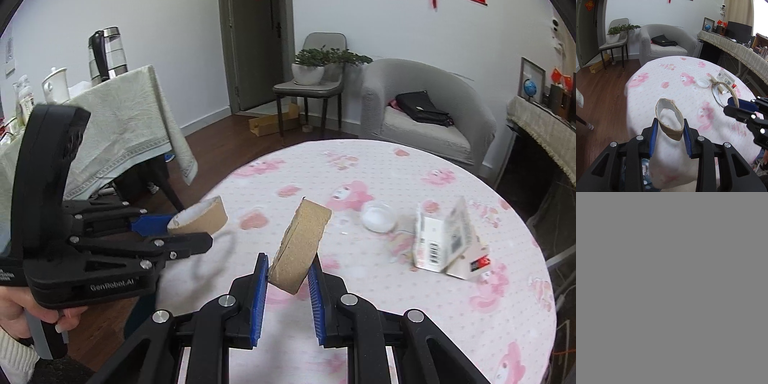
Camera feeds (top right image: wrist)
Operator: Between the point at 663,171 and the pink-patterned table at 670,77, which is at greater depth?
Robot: The pink-patterned table at 670,77, by depth.
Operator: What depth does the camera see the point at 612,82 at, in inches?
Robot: 38.0 in.
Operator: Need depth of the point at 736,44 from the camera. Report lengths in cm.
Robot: About 70.8 cm.
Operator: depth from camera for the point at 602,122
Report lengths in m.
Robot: 0.592 m from the camera.
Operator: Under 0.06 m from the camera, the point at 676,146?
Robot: No
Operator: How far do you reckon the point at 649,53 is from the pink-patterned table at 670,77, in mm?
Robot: About 805 mm.
